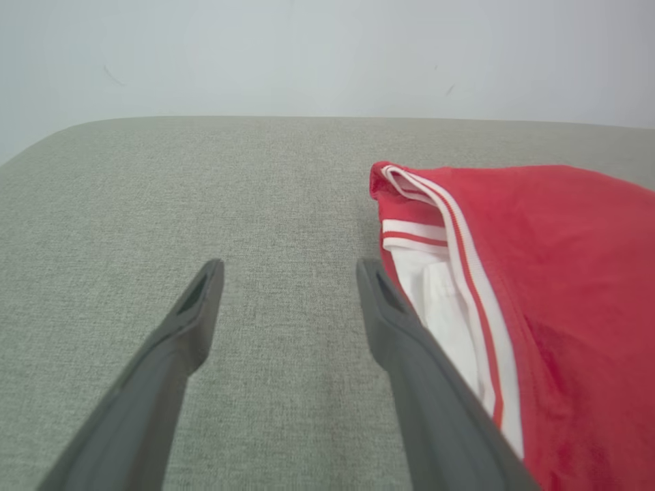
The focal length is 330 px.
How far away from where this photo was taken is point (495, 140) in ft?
1.248

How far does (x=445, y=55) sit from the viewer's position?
1.901ft

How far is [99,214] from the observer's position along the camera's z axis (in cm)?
23.0

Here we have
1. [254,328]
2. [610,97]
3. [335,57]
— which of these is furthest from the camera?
[610,97]

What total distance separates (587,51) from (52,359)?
31.96 inches

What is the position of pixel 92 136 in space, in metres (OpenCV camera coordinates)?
(-0.272, -0.129, 0.356)

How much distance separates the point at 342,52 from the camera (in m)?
0.563

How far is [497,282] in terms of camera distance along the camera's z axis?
0.170 m

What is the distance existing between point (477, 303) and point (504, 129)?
1.069 feet

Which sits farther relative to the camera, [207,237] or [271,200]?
[271,200]

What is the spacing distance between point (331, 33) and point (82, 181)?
456mm

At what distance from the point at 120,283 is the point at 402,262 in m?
0.163

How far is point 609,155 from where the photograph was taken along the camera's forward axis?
36.6 centimetres

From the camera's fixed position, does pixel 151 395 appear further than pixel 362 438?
No

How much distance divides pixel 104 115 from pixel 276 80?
328 mm

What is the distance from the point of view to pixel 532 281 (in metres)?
0.176

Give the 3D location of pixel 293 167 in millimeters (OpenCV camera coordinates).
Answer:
(-30, -69, 293)

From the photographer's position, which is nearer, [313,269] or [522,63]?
[313,269]

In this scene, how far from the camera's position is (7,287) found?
6.90 inches

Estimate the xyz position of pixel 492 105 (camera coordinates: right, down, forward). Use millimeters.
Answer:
(295, -251, 633)

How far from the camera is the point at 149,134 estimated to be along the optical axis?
0.351 meters

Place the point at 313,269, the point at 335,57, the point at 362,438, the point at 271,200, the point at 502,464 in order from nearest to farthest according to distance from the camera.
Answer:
the point at 502,464
the point at 362,438
the point at 313,269
the point at 271,200
the point at 335,57

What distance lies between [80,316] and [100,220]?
0.285 ft
